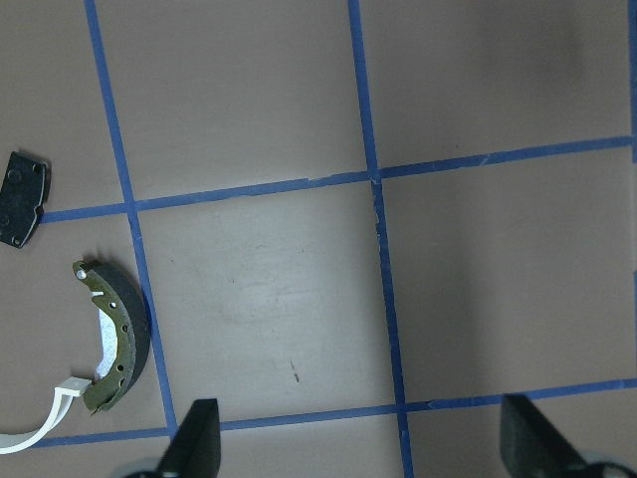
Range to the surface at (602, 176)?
43.0 centimetres
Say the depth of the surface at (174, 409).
48.6 centimetres
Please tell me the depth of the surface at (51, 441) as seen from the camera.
49.7 centimetres
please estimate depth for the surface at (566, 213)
43.6 centimetres
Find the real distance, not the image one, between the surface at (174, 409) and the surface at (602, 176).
48.3 centimetres
